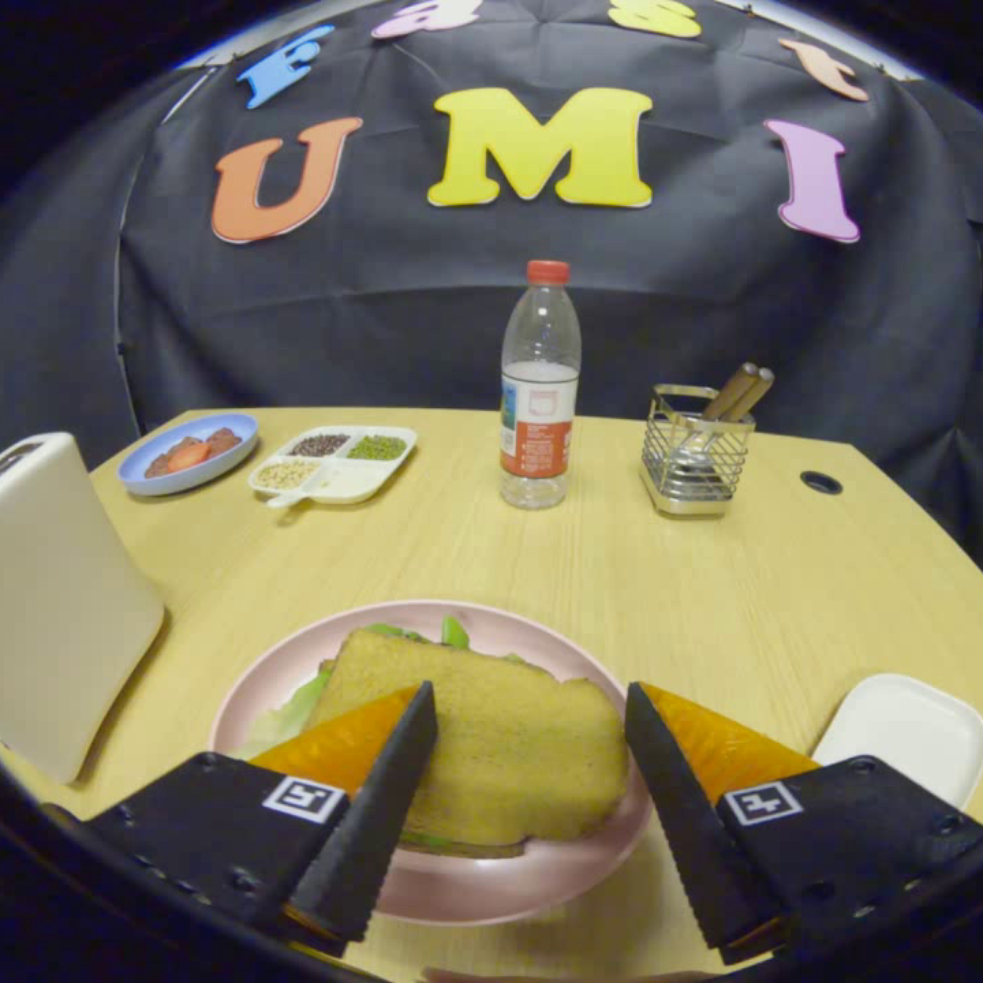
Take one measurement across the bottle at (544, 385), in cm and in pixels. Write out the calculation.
Real size ≈ 5.8 cm
Endpoints: (501, 385), (576, 385)
Apparent size = 576 - 501 = 75 px
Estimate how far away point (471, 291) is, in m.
0.613
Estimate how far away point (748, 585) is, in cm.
30.6
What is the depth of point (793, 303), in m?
0.600
